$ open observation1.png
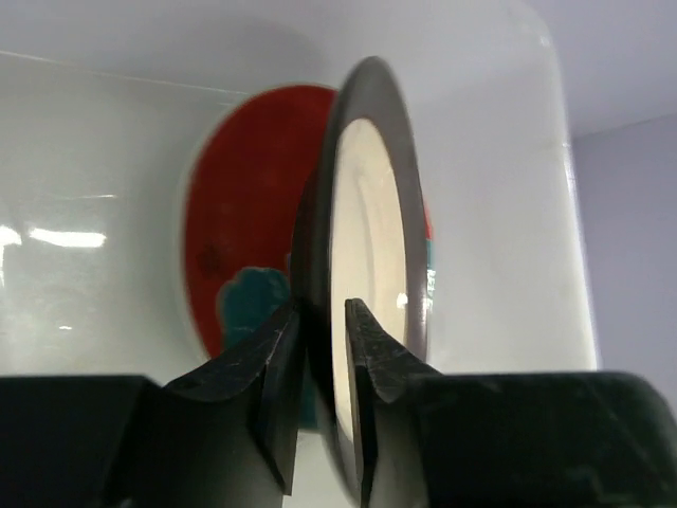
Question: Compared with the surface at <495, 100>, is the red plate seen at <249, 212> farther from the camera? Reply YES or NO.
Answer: NO

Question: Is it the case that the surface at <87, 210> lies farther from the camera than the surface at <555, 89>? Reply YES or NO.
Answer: NO

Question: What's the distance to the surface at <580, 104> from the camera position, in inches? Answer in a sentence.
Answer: It's 22.0 inches away.

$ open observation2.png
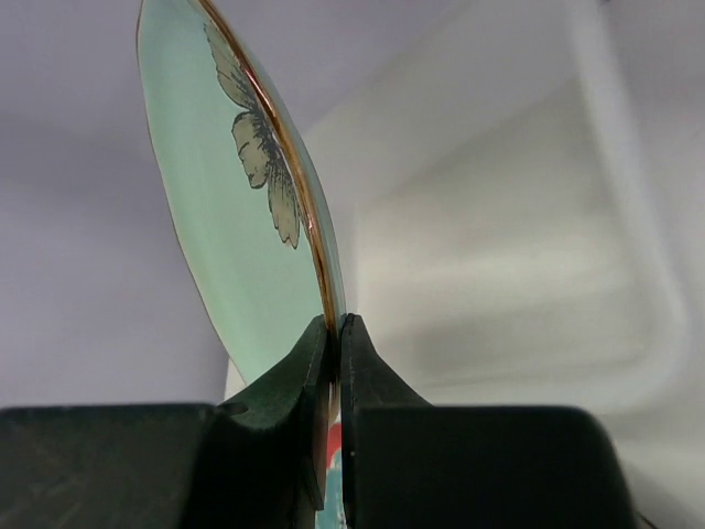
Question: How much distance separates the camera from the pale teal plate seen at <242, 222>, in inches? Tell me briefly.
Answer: 7.6 inches, roughly.

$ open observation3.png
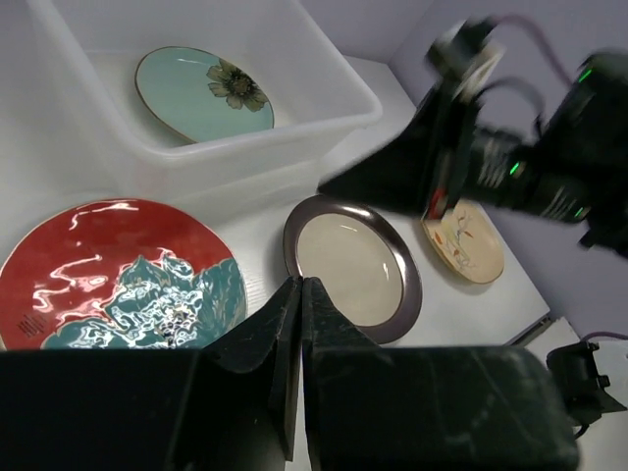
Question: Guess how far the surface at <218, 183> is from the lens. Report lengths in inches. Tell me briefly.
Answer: About 18.8 inches from the camera.

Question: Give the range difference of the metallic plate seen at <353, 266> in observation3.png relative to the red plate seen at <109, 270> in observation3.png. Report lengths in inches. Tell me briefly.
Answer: About 6.6 inches.

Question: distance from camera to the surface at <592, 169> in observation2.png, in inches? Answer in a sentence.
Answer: It's 14.1 inches away.

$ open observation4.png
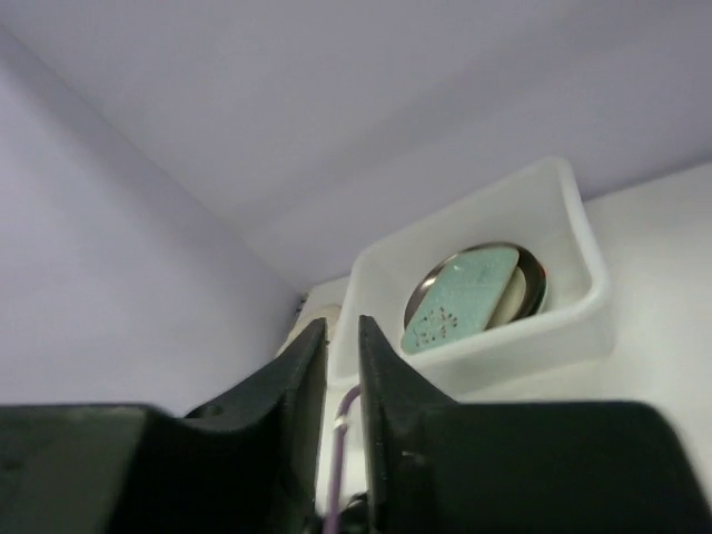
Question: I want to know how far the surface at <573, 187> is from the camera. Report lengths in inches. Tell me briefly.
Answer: Close to 22.1 inches.

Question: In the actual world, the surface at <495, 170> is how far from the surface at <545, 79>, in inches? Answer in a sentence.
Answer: They're about 6.4 inches apart.

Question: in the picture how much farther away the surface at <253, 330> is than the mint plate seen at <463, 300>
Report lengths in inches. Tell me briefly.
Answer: Looks like 16.1 inches.

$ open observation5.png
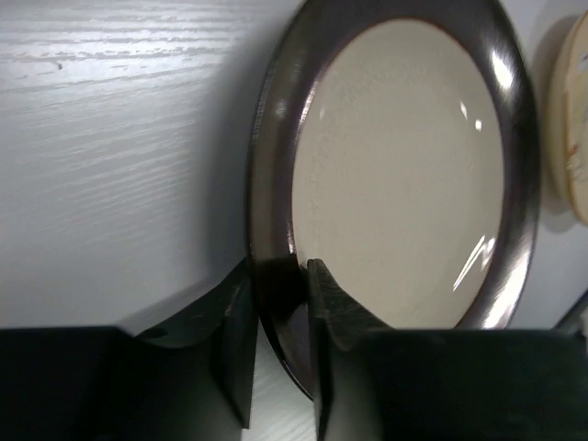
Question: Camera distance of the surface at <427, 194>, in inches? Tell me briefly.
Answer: Maybe 8.0 inches.

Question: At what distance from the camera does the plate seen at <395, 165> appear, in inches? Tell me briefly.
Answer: 7.3 inches or so.

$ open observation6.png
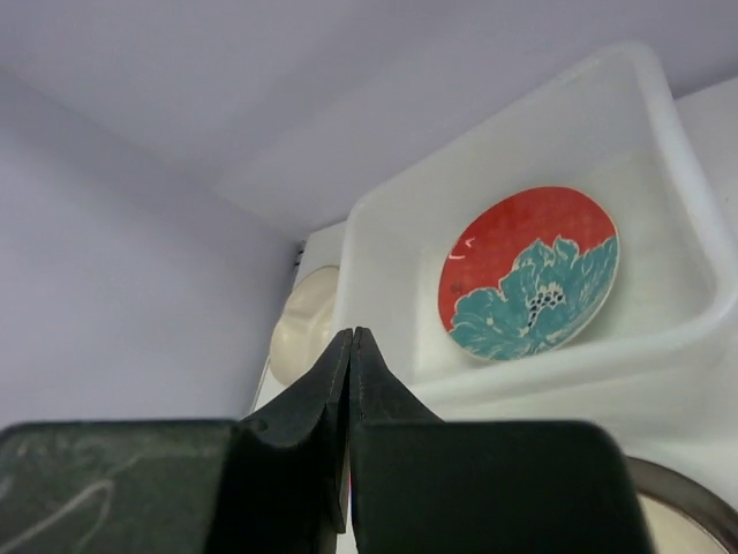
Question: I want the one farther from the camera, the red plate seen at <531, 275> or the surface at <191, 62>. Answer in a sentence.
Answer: The surface at <191, 62> is the farther one.

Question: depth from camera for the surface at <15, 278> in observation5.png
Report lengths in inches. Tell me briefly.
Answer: Maybe 4.2 inches.

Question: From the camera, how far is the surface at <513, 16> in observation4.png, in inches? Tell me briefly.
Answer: 22.1 inches.

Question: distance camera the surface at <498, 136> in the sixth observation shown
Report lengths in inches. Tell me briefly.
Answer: About 20.2 inches.

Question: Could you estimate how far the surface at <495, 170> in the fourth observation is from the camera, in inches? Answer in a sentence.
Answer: Its depth is about 28.8 inches.

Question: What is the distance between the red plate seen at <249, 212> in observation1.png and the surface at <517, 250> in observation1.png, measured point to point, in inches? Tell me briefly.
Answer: roughly 9.2 inches

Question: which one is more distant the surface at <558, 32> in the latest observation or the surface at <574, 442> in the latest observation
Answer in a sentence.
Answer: My answer is the surface at <558, 32> in the latest observation.

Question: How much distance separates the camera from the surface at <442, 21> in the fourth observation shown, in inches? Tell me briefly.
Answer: Maybe 23.3 inches.

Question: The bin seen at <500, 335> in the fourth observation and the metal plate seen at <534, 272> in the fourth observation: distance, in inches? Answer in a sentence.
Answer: It comes to 6.9 inches.

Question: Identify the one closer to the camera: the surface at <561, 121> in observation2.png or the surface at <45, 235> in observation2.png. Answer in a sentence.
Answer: It's the surface at <561, 121> in observation2.png.

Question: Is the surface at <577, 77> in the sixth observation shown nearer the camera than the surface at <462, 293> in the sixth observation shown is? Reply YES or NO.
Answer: YES

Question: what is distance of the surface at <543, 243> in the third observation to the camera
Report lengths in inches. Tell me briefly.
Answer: About 31.1 inches.

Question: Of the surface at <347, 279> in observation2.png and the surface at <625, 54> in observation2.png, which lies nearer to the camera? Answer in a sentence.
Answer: That's the surface at <625, 54> in observation2.png.

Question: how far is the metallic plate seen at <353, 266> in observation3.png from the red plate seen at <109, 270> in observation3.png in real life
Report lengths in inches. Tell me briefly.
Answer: Just about 11.9 inches.

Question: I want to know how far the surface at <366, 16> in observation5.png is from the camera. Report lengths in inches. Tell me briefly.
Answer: Roughly 6.1 inches from the viewpoint.

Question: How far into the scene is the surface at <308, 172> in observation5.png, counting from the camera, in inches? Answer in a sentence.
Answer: It's 6.1 inches away.

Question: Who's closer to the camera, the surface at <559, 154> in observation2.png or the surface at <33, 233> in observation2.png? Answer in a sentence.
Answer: The surface at <559, 154> in observation2.png is closer to the camera.

